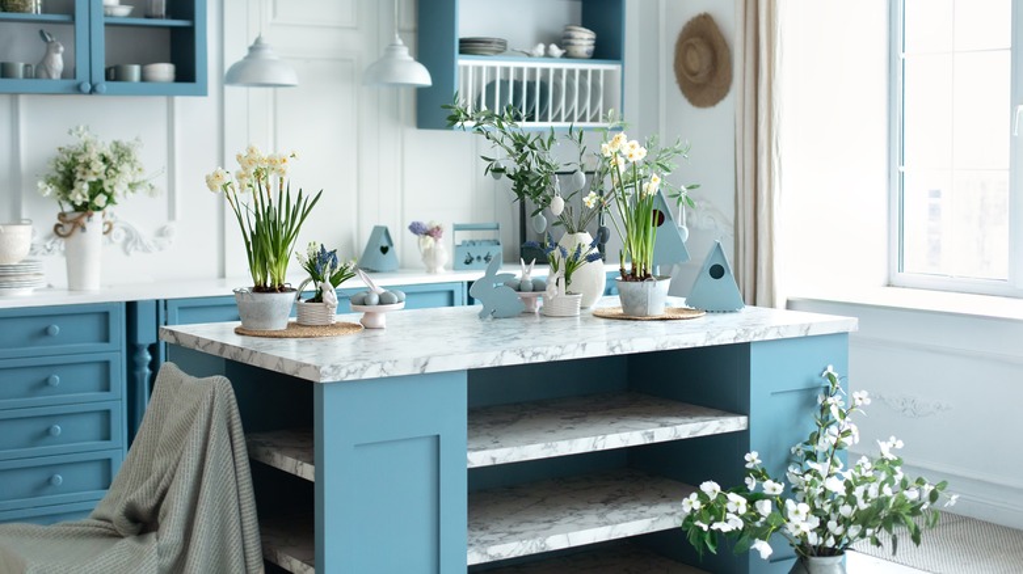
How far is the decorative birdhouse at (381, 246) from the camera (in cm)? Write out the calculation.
Endpoints: (378, 225), (378, 272)
Actual size ≈ 21.8 cm
Size in the image = 272 − 225 = 47 px
Focal length ≈ 1270 px
Depth = focal length × actual size ÷ size in the image = 1270 × 21.8 ÷ 47 = 589.1 cm
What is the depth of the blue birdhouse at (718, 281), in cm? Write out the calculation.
Endpoints: (716, 241), (716, 313)
Actual size ≈ 23.0 cm
Size in the image = 313 − 241 = 72 px
Depth = focal length × actual size ÷ size in the image = 1270 × 23.0 ÷ 72 = 405.7 cm
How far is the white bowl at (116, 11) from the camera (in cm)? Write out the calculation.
Endpoints: (103, 10), (132, 10)
Actual size ≈ 11.5 cm
Size in the image = 132 − 103 = 29 px
Depth = focal length × actual size ÷ size in the image = 1270 × 11.5 ÷ 29 = 503.6 cm
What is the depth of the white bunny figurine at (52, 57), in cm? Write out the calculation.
Endpoints: (49, 32), (46, 79)
Actual size ≈ 18.3 cm
Size in the image = √((49 − 46)² + (79 − 32)²) = 47 px
Depth = focal length × actual size ÷ size in the image = 1270 × 18.3 ÷ 47 = 494.5 cm
